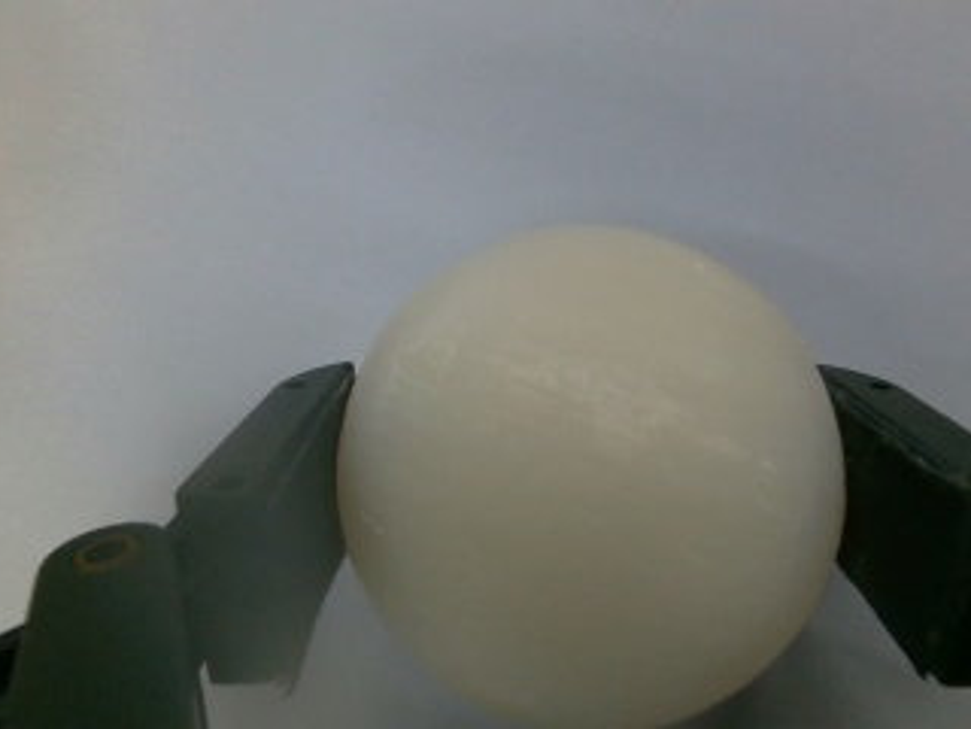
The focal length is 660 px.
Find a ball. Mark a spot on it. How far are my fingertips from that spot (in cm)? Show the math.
Where the fingertips would meet: at (573, 402), depth ≈ 11.2 cm
Ball: at (590, 463), depth ≈ 6.9 cm
Forward = object depth − fingertip depth = 6.9 − 11.2 = -4.3 cm
Right of the fingertips ≈ -0.2 cm
Down from the fingertips ≈ 0.4 cm
Total distance = √(forward² + right² + down²) = √((-4.3)² + (-0.2)² + 0.4²) = 4.3 cm
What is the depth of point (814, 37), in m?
0.14
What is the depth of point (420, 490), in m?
0.07
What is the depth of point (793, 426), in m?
0.07
